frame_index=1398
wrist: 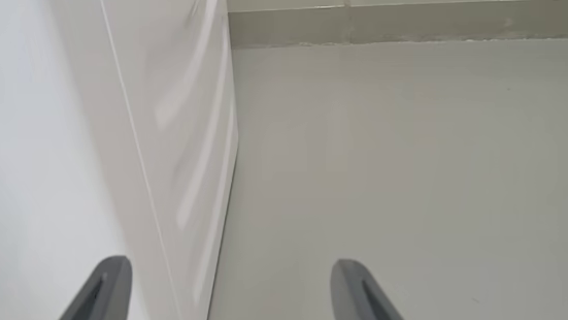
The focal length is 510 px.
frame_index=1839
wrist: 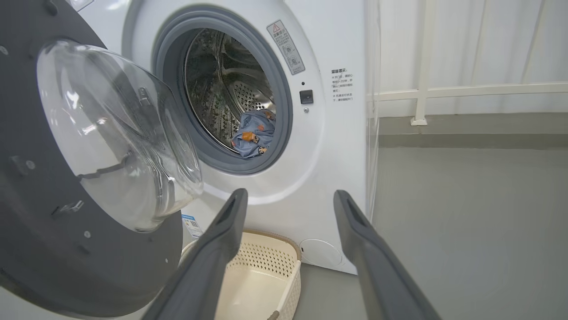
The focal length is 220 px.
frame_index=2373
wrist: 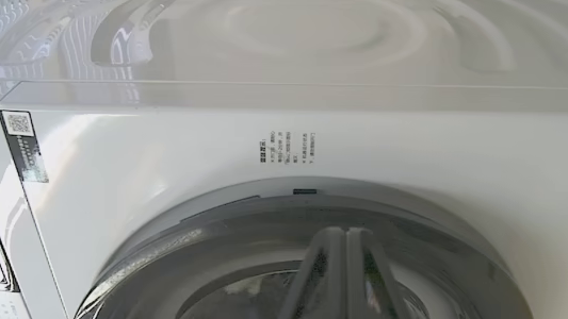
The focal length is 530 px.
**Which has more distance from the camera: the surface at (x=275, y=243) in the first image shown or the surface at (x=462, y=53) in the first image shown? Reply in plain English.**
Looks like the surface at (x=462, y=53) in the first image shown.

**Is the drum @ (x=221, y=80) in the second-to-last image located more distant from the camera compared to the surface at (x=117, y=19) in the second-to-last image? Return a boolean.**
true

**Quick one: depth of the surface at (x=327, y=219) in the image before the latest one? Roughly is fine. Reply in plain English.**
The depth is 45 centimeters.

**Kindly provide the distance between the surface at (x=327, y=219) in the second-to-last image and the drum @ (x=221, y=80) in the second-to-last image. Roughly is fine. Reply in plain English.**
About 56 centimeters.

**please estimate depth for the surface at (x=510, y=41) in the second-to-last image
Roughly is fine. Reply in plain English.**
78 centimeters from the camera.

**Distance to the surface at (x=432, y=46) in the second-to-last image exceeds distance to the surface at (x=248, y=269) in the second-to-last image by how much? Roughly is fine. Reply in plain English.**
My estimate is 23 centimeters.

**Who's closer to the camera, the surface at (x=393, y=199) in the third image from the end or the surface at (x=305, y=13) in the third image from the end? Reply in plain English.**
The surface at (x=393, y=199) in the third image from the end.

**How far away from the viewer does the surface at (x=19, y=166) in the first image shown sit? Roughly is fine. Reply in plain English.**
22 centimeters.

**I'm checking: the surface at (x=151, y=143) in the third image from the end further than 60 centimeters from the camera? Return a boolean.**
false

